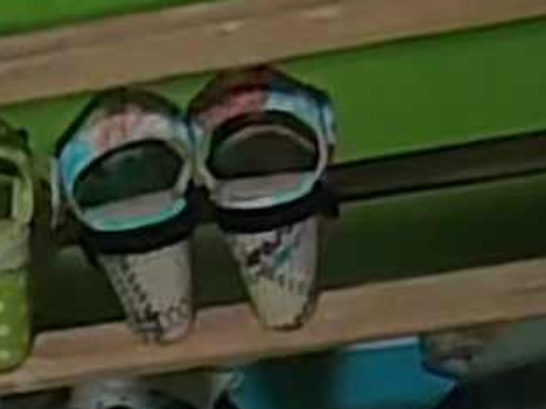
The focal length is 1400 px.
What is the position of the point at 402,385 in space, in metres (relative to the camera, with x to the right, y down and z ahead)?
(0.104, 0.146, 1.143)

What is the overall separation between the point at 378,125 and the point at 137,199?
0.639 ft

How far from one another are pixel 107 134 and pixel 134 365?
0.508 ft

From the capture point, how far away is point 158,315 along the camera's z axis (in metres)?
0.800

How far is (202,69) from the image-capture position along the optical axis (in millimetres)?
738

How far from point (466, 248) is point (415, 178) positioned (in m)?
0.141

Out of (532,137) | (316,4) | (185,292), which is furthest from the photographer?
(532,137)

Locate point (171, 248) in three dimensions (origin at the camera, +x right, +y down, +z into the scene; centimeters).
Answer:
(-5.5, 2.4, 75.5)

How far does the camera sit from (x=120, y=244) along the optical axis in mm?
749

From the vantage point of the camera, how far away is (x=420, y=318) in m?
0.824

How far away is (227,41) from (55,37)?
87 millimetres

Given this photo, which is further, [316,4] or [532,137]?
[532,137]

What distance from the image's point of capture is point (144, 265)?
76.3 cm

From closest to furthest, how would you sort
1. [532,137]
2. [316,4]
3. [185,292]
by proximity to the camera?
[316,4] < [185,292] < [532,137]

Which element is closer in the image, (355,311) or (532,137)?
(355,311)

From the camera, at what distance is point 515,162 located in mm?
1003

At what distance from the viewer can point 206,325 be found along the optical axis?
32.18 inches

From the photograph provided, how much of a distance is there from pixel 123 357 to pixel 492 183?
1.072 feet

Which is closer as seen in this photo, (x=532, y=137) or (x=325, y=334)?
(x=325, y=334)

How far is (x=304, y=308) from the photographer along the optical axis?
802 mm

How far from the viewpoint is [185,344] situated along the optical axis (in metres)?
0.817

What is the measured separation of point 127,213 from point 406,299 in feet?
0.553

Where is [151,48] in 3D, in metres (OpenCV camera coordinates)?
(-0.061, -0.079, 0.713)
